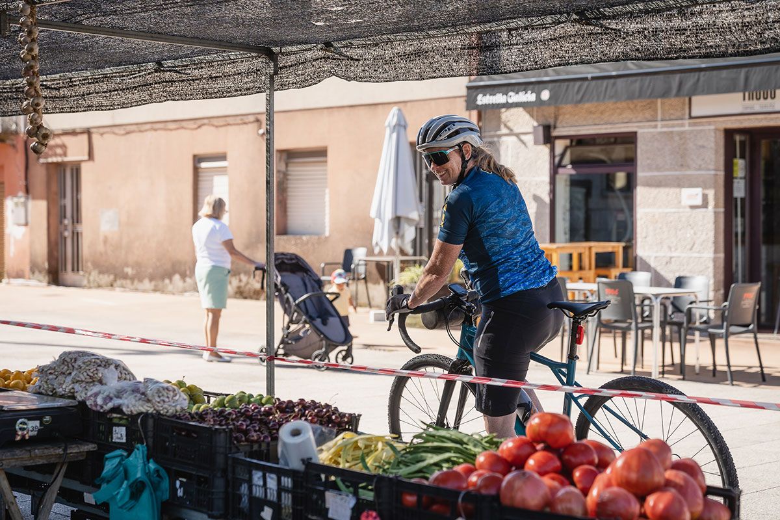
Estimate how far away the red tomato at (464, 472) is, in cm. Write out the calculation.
Edges: (453, 467), (469, 477)
Physical size ~ 6.2 cm
Size in the image = sqrt((469 - 453)**2 + (477 - 467)**2) = 19 px
Focal length ~ 1050 px
Distance = focal length * physical size / size in the image = 1050 * 6.2 / 19 = 342.6 cm
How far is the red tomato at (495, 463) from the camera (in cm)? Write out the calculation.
Edges: (475, 459), (511, 467)
Physical size ~ 11.8 cm
Size in the image = sqrt((511 - 475)**2 + (467 - 459)**2) = 37 px
Distance = focal length * physical size / size in the image = 1050 * 11.8 / 37 = 334.9 cm
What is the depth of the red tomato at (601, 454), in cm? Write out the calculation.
Edges: (583, 439), (604, 469)
Physical size ~ 12.1 cm
Size in the image = sqrt((604 - 583)**2 + (469 - 439)**2) = 37 px
Distance = focal length * physical size / size in the image = 1050 * 12.1 / 37 = 343.4 cm
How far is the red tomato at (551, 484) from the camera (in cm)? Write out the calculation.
Edges: (543, 475), (554, 495)
Physical size ~ 6.9 cm
Size in the image = sqrt((554 - 543)**2 + (495 - 475)**2) = 23 px
Distance = focal length * physical size / size in the image = 1050 * 6.9 / 23 = 315.0 cm
